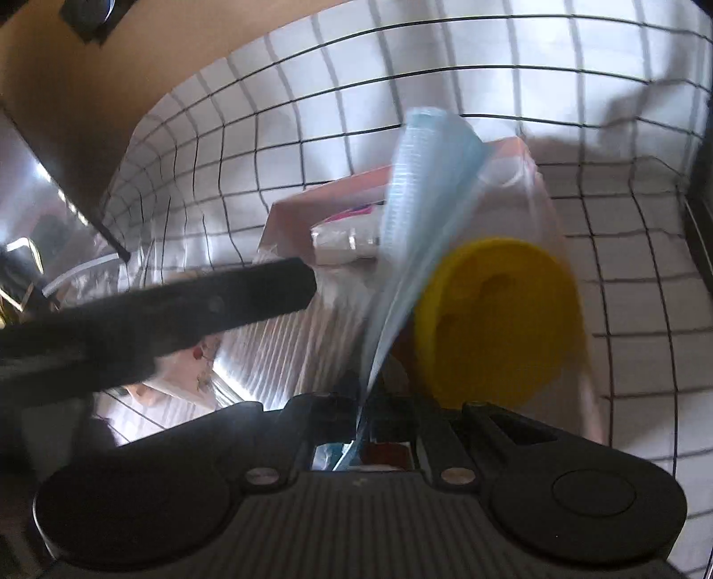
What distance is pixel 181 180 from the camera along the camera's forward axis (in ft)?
1.072

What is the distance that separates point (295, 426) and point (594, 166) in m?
0.242

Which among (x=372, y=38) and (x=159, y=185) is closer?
(x=372, y=38)

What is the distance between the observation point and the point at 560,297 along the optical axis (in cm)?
11.8

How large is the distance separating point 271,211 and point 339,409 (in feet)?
0.622

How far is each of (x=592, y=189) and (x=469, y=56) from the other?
0.128 metres

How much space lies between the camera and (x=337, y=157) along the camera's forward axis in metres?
0.246

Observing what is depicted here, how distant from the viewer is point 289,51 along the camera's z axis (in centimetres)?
19.9

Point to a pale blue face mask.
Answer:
(419, 187)

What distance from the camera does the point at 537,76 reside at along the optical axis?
0.152 meters

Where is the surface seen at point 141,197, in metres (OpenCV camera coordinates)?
(-0.322, -0.154, 0.402)

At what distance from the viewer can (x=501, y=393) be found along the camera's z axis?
0.127 meters

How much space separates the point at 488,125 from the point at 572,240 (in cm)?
9.8

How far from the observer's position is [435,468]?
5.9 centimetres

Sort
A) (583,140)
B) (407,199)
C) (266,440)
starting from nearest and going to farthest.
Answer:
(266,440), (407,199), (583,140)

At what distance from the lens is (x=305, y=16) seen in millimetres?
174

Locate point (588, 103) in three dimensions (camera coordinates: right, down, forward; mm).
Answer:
(141, -121, 141)

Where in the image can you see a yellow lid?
(499, 321)

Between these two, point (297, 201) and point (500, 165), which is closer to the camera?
point (500, 165)
